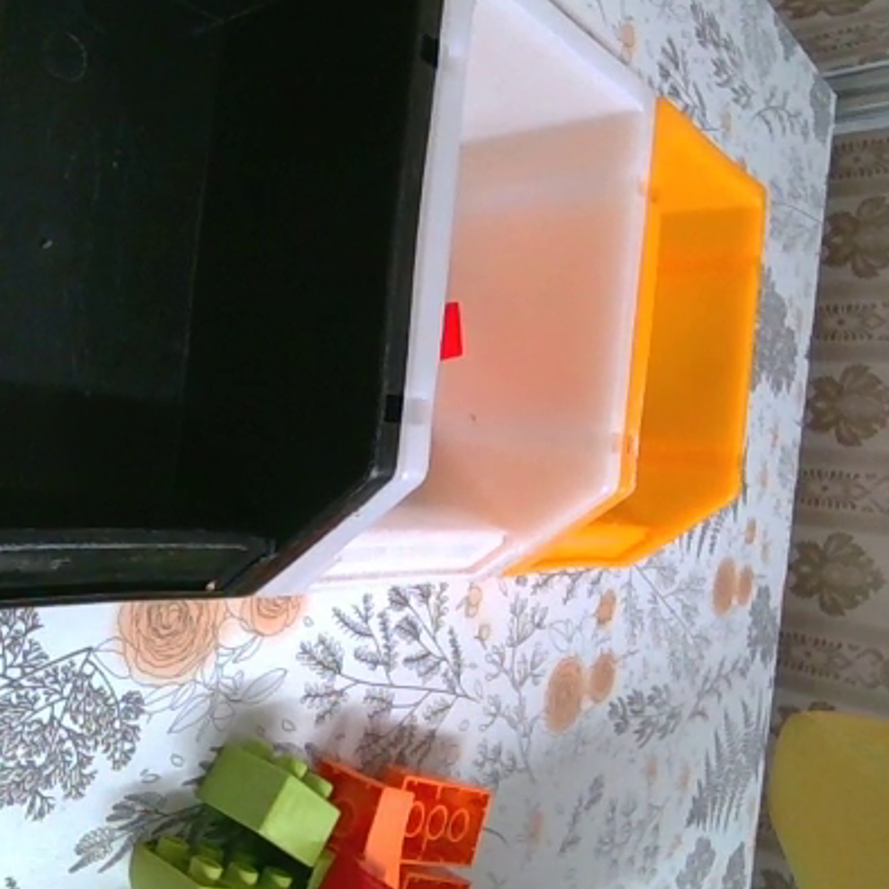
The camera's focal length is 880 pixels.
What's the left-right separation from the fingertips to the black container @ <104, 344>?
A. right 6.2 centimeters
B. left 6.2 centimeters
B. left 6.2 centimeters
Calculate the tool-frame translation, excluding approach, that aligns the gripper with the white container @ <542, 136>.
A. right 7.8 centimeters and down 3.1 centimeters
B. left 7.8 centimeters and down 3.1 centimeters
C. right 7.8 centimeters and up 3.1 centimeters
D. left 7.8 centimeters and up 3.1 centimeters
C. right 7.8 centimeters and up 3.1 centimeters
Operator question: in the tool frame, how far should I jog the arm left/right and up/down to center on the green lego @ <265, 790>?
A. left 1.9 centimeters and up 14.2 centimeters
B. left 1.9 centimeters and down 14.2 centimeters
B. left 1.9 centimeters and down 14.2 centimeters
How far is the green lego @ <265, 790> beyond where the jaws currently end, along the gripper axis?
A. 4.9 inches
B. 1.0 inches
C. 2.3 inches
A. 4.9 inches
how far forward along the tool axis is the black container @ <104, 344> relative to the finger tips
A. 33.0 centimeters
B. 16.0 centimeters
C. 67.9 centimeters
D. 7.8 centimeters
B. 16.0 centimeters
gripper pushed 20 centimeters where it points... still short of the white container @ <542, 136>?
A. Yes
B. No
A. Yes
